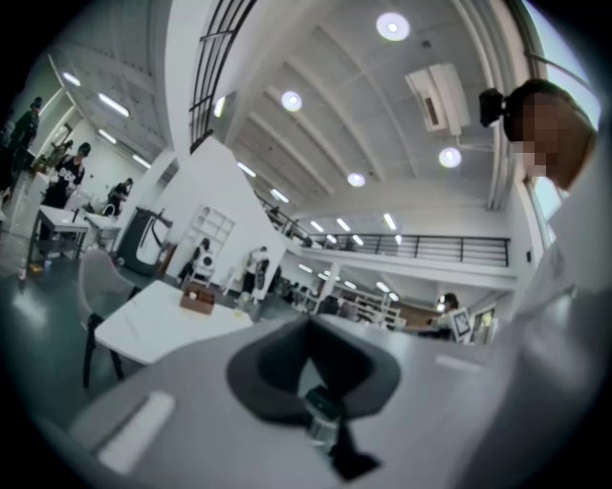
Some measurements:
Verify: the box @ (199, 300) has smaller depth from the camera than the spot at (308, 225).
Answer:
Yes.
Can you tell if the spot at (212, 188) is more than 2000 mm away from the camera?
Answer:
Yes.
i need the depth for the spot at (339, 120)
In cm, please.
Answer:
392.1 cm, roughly.
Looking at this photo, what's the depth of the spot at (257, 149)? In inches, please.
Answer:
250.9 in or so.
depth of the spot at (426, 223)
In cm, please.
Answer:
I'd say 366.2 cm.
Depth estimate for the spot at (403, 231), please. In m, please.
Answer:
4.126 m, roughly.
